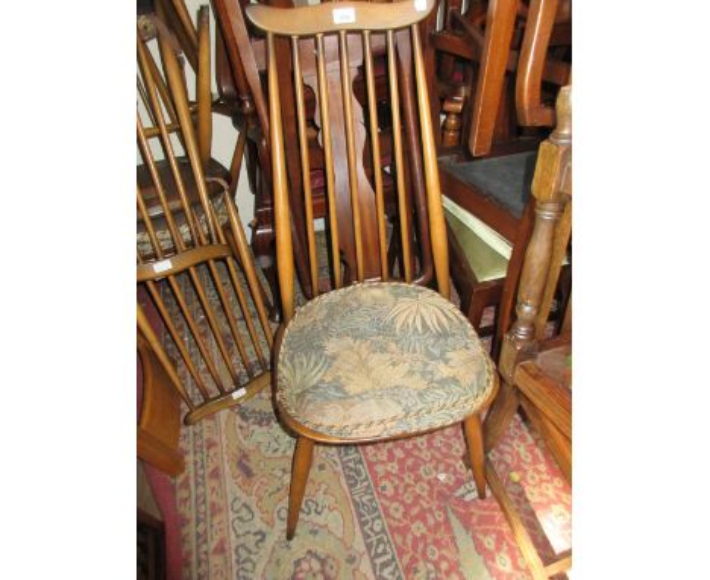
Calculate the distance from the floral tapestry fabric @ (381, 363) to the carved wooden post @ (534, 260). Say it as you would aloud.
fourteen inches
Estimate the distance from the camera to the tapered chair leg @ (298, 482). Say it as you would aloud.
fifty-six inches
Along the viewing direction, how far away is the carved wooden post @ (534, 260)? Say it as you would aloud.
forty-five inches
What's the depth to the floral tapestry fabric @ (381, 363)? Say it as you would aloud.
fifty inches
